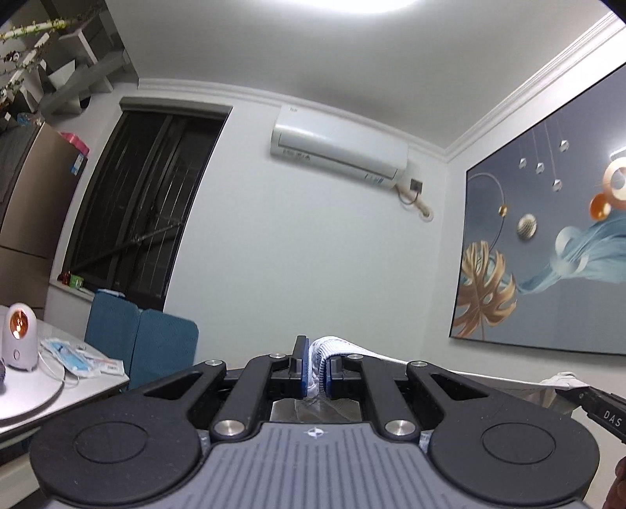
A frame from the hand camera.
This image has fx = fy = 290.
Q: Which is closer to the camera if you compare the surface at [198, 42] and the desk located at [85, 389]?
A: the desk located at [85, 389]
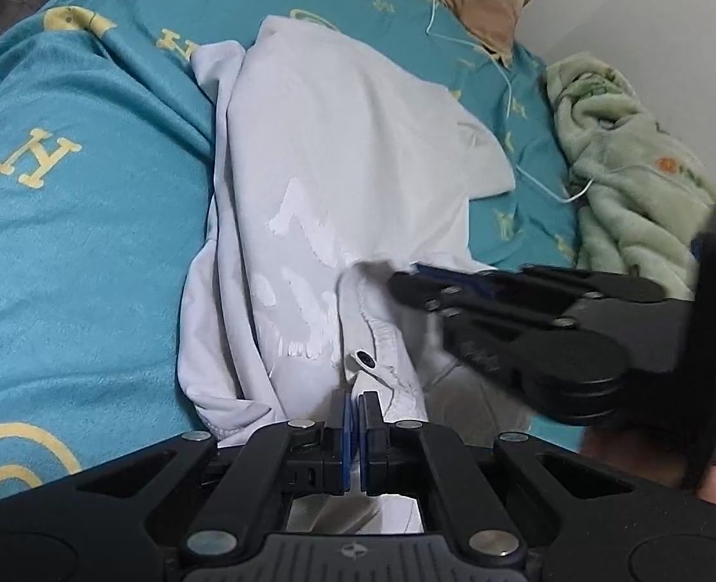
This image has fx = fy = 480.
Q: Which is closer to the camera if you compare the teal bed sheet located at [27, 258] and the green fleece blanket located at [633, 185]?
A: the teal bed sheet
